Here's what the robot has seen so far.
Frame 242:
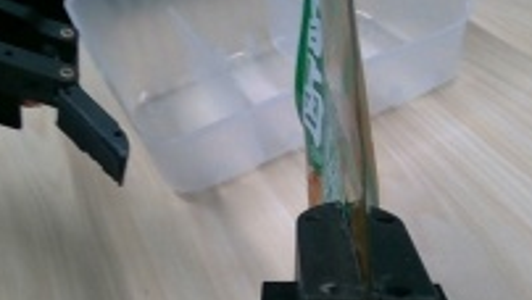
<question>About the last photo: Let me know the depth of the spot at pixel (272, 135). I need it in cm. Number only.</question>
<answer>34.9</answer>
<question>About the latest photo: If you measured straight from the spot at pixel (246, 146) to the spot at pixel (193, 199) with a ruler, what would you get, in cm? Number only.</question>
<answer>4.8</answer>
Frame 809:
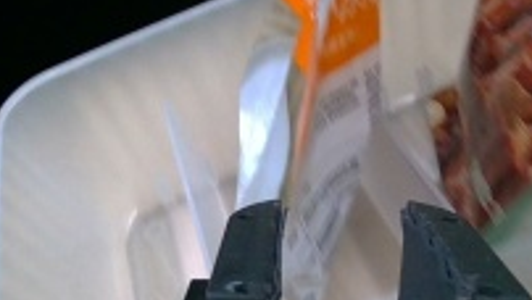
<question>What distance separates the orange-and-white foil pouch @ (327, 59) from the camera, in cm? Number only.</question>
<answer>19.4</answer>
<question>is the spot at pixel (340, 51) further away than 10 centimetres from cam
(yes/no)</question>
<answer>yes</answer>
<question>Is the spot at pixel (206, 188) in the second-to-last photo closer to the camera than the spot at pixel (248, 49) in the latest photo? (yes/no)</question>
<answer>no</answer>
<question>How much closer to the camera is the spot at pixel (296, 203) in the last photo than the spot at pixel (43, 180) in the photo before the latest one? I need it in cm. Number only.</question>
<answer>19.4</answer>
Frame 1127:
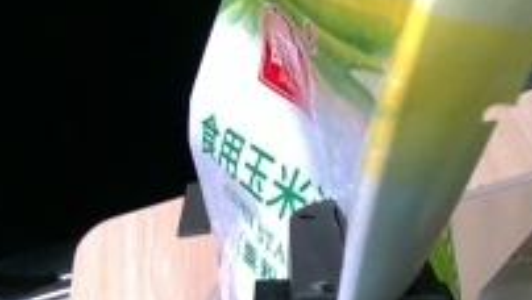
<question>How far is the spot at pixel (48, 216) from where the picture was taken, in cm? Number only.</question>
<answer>105.5</answer>
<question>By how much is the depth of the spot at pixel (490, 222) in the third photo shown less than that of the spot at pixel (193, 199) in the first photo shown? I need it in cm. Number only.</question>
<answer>14.8</answer>
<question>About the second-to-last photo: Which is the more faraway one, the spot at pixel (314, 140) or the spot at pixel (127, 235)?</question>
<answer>spot at pixel (127, 235)</answer>
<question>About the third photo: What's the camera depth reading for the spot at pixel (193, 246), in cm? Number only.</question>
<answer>35.2</answer>
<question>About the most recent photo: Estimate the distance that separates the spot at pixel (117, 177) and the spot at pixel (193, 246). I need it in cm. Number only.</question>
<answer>69.2</answer>
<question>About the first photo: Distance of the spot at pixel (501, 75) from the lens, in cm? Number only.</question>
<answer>40.0</answer>
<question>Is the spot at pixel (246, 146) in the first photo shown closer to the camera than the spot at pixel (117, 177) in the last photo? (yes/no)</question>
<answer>yes</answer>
